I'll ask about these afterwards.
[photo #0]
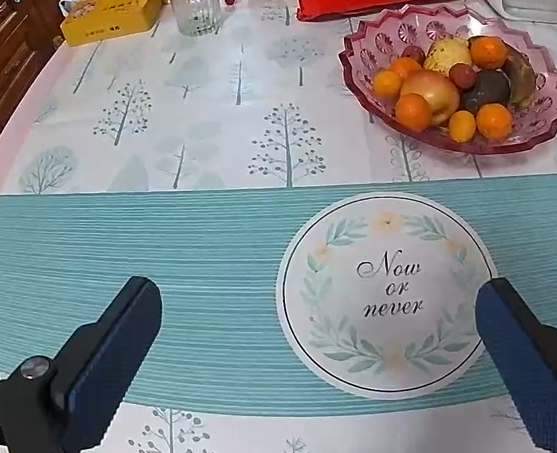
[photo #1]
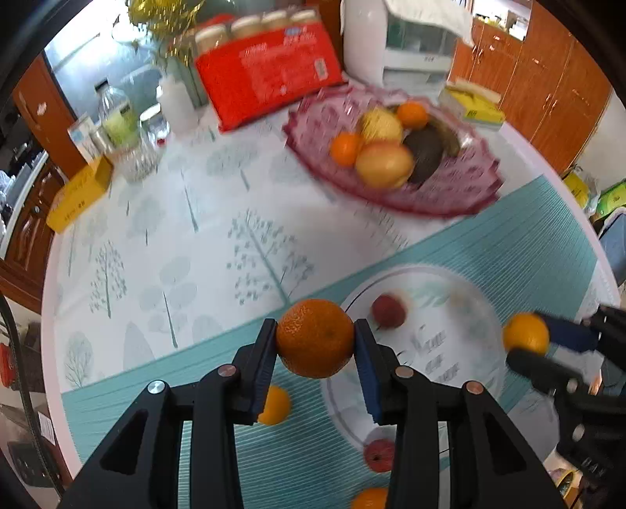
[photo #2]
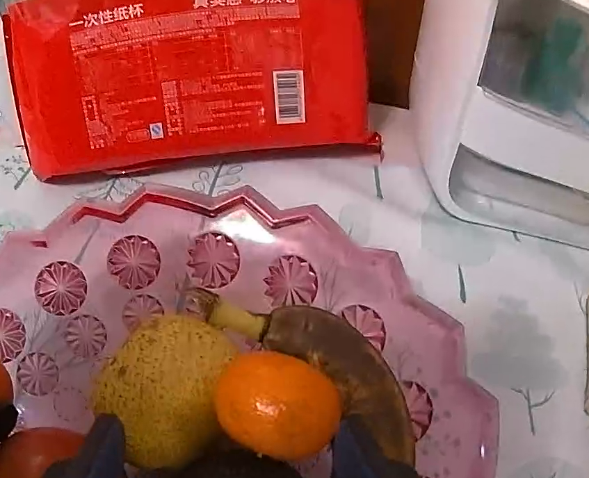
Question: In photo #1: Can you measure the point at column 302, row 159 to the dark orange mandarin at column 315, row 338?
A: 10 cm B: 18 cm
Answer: B

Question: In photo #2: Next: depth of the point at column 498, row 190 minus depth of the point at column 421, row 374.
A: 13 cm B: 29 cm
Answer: A

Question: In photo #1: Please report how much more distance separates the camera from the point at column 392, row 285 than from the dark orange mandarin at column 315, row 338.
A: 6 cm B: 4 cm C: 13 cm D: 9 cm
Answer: C

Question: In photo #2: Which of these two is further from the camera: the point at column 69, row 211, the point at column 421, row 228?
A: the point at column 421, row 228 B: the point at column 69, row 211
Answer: A

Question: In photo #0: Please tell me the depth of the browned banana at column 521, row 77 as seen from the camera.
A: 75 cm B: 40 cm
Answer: B

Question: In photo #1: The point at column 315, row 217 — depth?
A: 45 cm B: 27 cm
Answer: B

